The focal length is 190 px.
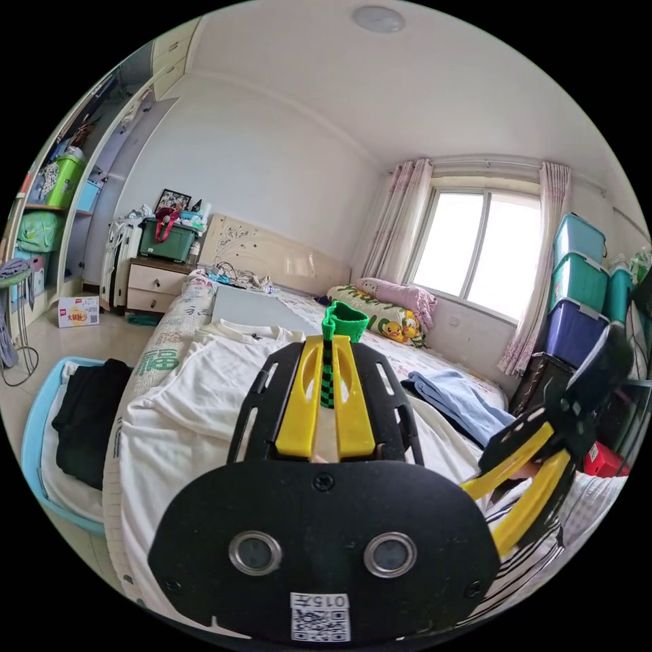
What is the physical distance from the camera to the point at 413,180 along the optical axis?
8.781 ft

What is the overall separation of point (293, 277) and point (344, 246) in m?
1.287

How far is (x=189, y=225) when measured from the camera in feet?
5.580

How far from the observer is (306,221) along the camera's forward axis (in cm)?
300.8

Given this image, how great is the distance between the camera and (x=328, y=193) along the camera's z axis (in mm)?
2982

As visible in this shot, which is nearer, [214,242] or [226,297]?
[226,297]

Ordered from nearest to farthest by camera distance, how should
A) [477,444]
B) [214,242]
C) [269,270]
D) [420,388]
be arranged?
[477,444] → [420,388] → [214,242] → [269,270]

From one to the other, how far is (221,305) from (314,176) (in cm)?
311.8

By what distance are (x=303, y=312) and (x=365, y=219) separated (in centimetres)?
298.6

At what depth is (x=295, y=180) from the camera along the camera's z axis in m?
2.596

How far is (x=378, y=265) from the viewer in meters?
3.254

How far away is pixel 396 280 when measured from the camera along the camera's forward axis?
2973 millimetres

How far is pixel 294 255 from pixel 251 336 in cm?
269.3

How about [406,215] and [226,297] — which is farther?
[406,215]

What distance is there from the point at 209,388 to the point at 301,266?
10.305ft

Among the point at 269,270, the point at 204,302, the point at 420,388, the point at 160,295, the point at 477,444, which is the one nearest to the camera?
the point at 477,444

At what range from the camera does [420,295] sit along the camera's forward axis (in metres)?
2.114

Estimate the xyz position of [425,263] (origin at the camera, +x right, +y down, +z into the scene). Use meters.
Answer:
(1.733, -1.211, 2.981)

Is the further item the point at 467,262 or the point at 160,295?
the point at 467,262

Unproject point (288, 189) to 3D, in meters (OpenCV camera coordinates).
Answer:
(-0.640, -2.363, 2.619)

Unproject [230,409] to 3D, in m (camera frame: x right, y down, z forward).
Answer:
(-0.190, 0.153, 0.327)

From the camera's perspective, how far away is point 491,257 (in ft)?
6.739

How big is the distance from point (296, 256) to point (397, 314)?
203.8cm
